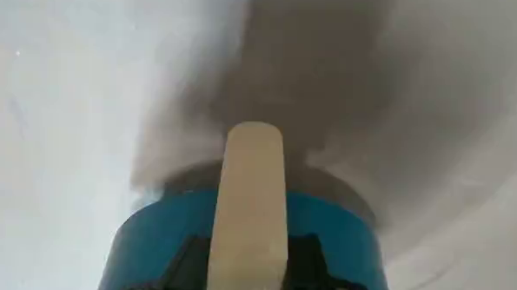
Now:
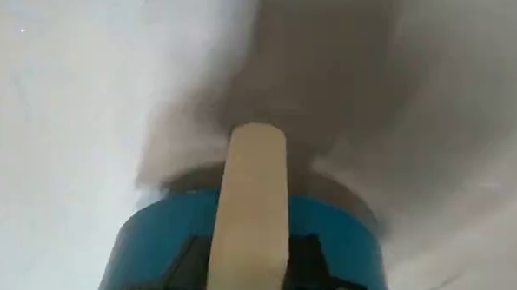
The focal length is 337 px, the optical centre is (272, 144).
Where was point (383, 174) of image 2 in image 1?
[376, 168]
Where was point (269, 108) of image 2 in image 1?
[262, 106]
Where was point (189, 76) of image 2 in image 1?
[181, 77]
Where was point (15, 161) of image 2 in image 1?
[8, 167]
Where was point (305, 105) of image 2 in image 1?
[297, 102]
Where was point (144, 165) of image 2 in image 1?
[139, 166]
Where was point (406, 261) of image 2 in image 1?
[401, 253]
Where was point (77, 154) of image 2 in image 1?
[72, 157]
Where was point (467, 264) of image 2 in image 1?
[461, 254]
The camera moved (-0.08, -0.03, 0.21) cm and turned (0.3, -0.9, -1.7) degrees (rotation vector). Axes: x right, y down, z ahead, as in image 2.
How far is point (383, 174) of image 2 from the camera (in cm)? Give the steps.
Match in image 1: (376, 168)
Lens distortion: small
Without the rotation = (376, 168) rotated by (-0.3, 0.9, 1.7) degrees = (381, 173)
Parallax in x = 381 − 383 = -2 px, too small to triangulate
Depth ≈ 24.3 cm
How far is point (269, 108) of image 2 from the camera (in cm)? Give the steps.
Match in image 1: (262, 106)
Lens distortion: small
Without the rotation = (262, 106) rotated by (-0.3, 0.9, 1.7) degrees = (268, 108)
Parallax in x = 268 − 269 = -1 px, too small to triangulate
Depth ≈ 20.8 cm
